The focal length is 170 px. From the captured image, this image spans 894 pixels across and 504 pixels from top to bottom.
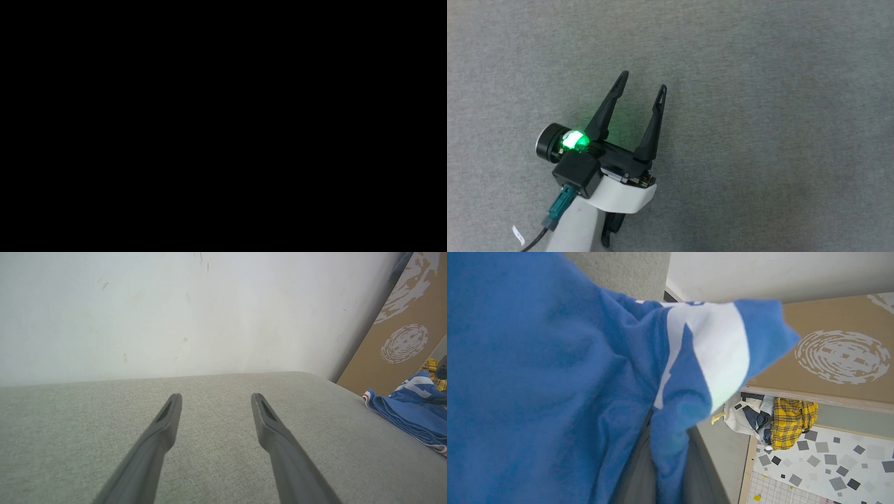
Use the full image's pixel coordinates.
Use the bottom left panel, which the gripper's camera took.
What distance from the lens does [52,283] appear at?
0.248 meters

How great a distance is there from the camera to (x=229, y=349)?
0.508 metres

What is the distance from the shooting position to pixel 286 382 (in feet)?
1.317

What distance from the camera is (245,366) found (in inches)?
23.01

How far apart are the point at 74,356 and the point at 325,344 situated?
0.883 metres

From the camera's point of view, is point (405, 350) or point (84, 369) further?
point (405, 350)

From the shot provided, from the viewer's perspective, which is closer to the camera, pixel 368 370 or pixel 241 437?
pixel 241 437

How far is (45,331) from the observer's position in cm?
27.2

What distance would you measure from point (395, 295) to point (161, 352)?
876mm

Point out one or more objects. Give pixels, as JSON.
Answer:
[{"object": "garment", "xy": [412, 410]}]

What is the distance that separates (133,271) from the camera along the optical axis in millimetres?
294

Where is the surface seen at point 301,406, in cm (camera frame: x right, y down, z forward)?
(13.8, 5.8, 30.3)

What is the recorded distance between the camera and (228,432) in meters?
0.202

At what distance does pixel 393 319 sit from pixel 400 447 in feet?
2.127

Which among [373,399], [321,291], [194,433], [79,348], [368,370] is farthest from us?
[368,370]

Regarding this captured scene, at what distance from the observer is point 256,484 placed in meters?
0.149

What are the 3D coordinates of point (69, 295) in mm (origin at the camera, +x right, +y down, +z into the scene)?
(-244, -124, 265)

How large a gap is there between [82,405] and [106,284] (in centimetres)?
20.5
